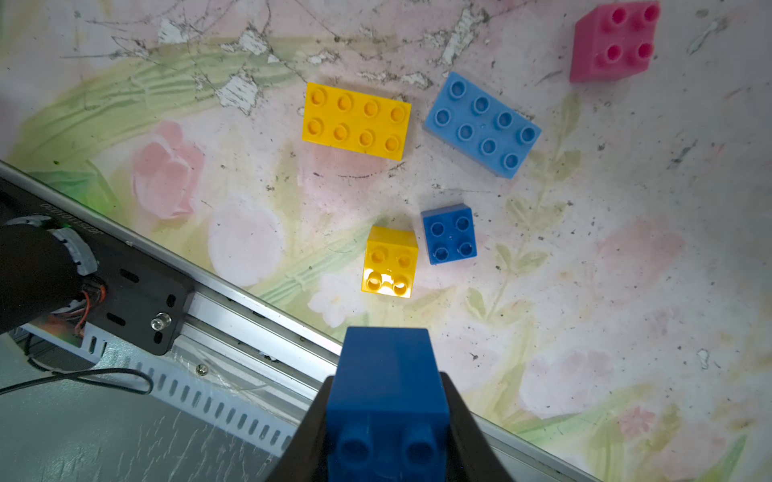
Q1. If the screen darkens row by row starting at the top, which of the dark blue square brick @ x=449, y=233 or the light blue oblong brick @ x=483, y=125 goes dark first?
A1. the light blue oblong brick

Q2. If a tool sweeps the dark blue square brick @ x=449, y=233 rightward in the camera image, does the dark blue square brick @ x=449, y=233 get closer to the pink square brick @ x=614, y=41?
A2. yes

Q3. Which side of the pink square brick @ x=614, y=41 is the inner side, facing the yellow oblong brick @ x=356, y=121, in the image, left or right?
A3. left

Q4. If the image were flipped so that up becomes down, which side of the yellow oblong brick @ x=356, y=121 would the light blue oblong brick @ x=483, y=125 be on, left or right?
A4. right

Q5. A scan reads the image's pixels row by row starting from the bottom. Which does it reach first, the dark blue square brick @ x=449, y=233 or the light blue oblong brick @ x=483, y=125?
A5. the dark blue square brick

